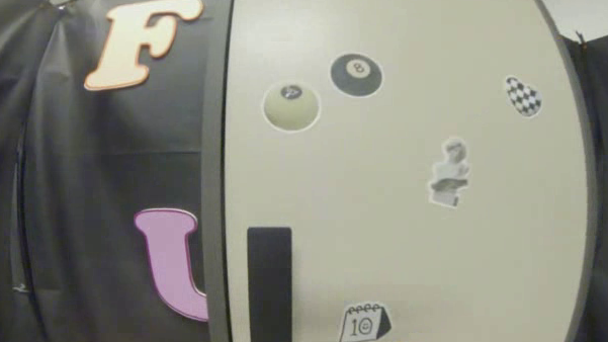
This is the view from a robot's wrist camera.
How far does the camera sit from point (114, 300)? Round it.
Answer:
About 64 centimetres from the camera.
For point (400, 122) and point (30, 331), which is farther from the camera?
Answer:
Point (30, 331), it's more distant.
Where along the depth axis is point (136, 184), counting from the camera? Round it.
Answer:
70 centimetres.
Along the viewing direction, how far away is point (131, 178)? Round it.
Answer:
71 centimetres or so.
Point (135, 141) closer than 30 centimetres to the lens?
Answer:
no
Checking: how far is point (165, 308) from my camera right now? Round it.
Answer:
66 centimetres from the camera.
